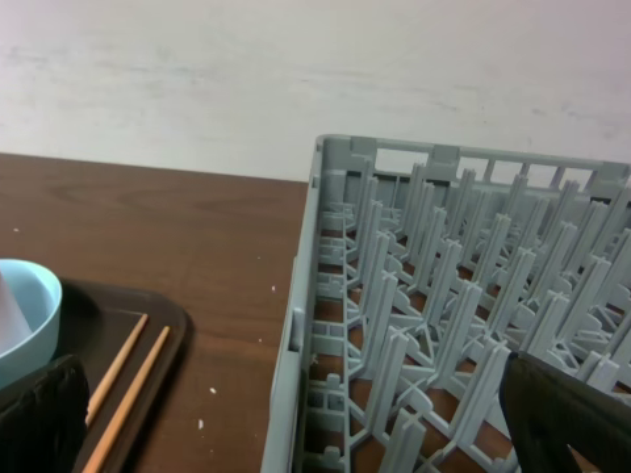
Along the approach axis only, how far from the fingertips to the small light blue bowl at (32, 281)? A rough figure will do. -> 20 centimetres.
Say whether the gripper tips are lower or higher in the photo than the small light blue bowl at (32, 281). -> Lower.
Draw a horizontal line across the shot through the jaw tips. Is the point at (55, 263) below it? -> No.
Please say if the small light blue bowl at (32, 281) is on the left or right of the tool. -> Left.
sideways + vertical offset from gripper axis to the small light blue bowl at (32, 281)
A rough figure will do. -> Left: 19 centimetres, down: 9 centimetres.
